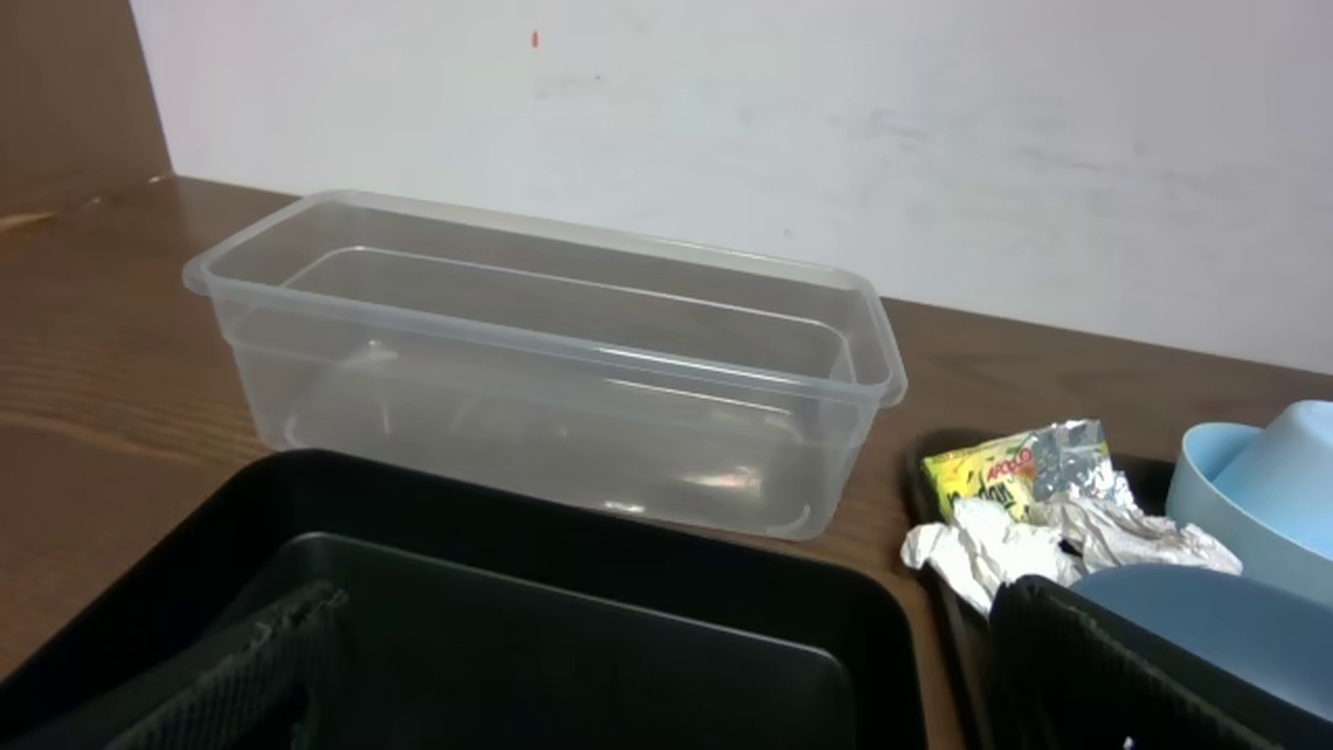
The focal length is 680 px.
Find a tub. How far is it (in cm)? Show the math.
Pixel: (540, 357)
Opposite edges: (212, 300), (875, 416)
Size in pixels = √((875 - 212)² + (416 - 300)²) = 673 px
True size ≈ 29.2 cm
Distance = focal length × true size / size in pixels = 680 × 29.2 / 673 = 29.5 cm
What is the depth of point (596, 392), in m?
0.316
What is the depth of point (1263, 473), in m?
0.336
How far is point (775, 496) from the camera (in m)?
0.325
